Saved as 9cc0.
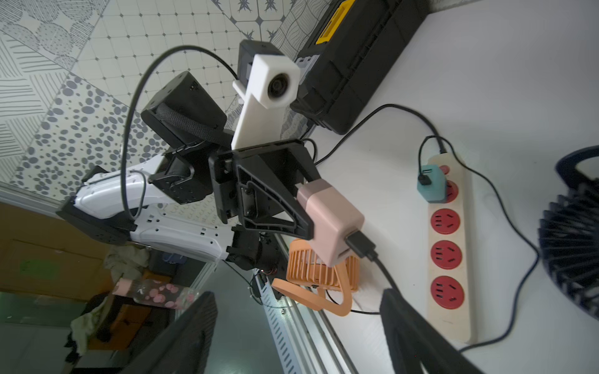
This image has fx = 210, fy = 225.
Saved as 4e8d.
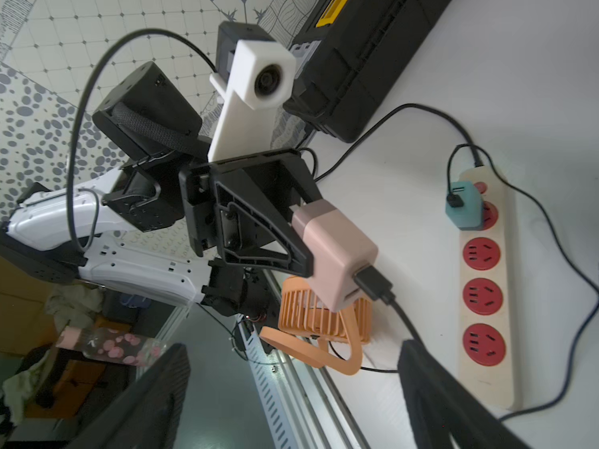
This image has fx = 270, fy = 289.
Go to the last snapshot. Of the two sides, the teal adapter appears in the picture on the right.
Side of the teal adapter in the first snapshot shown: right.
